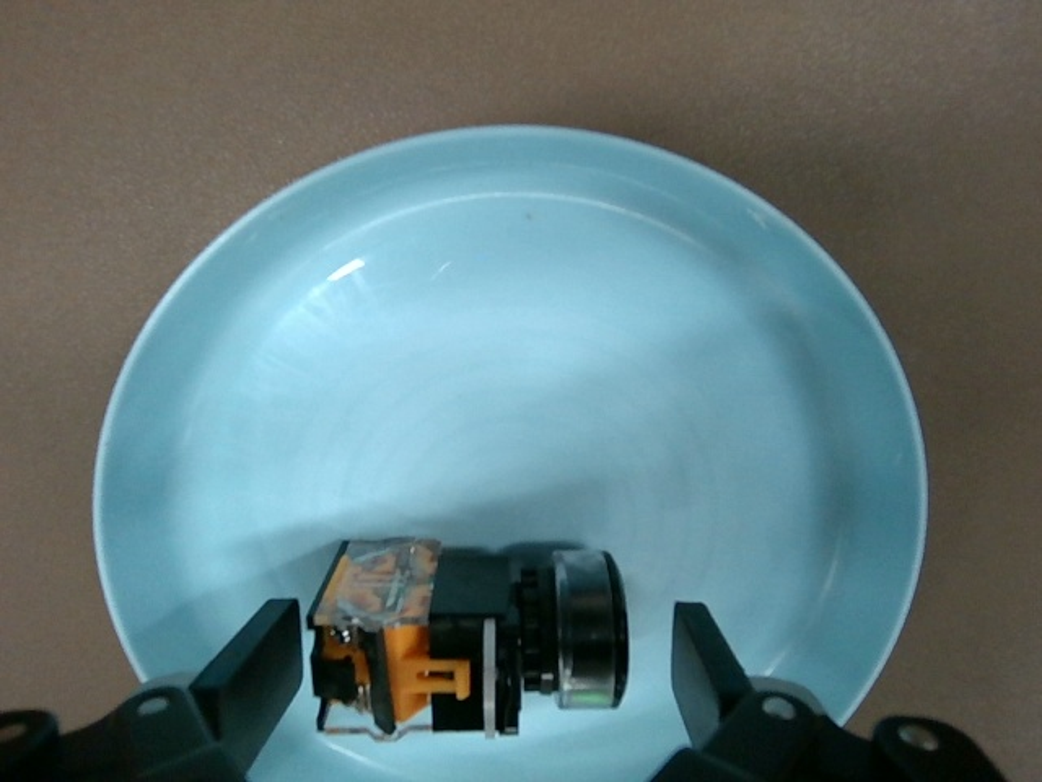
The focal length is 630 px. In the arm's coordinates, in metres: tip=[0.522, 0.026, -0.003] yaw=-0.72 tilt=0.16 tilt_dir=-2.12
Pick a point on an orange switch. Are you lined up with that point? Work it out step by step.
Orange switch: pixel (420, 644)
Where the gripper would land: (486, 636)
Offset right in the picture ≈ -0.013 m
Offset up in the picture ≈ 0.019 m
Picture right, in the arm's axes = (cos(yaw), sin(yaw)) = (cos(-0.72), sin(-0.72)) = (0.752, -0.659)
Picture up, in the arm's axes = (-sin(yaw), cos(yaw)) = (0.659, 0.752)
Move = offset right × picture right + offset up × picture up = -0.013 × (0.752, -0.659) + 0.019 × (0.659, 0.752) = (0.003, 0.023) m
New position = tip + move = (0.522, 0.026) + (0.003, 0.023) = (0.525, 0.049) m
Distance to move = √(0.003² + 0.023²) = 0.023 m
Lined up (within 0.02 m)? 0.023 ≥ 0.02, so no
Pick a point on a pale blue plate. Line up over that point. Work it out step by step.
Pale blue plate: pixel (521, 311)
Where the gripper would land: (486, 636)
Offset right in the picture ≈ 0.010 m
Offset up in the picture ≈ 0.084 m
Picture right, in the arm's axes = (cos(yaw), sin(yaw)) = (cos(-0.72), sin(-0.72)) = (0.752, -0.659)
Picture up, in the arm's axes = (-sin(yaw), cos(yaw)) = (0.659, 0.752)
Move = offset right × picture right + offset up × picture up = 0.010 × (0.752, -0.659) + 0.084 × (0.659, 0.752) = (0.063, 0.057) m
New position = tip + move = (0.522, 0.026) + (0.063, 0.057) = (0.585, 0.083) m
Distance to move = √(0.063² + 0.057²) = 0.085 m
Lined up already (within 0.02 m)? 0.085 ≥ 0.02, so no
